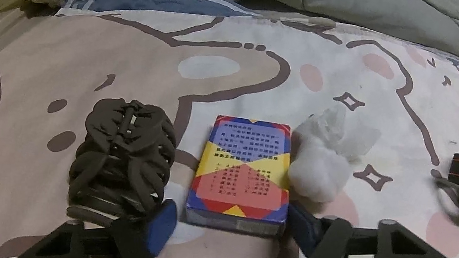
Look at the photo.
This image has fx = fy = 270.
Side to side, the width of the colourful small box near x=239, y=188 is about 0.054 metres.
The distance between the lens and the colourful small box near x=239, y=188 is 0.148 metres.
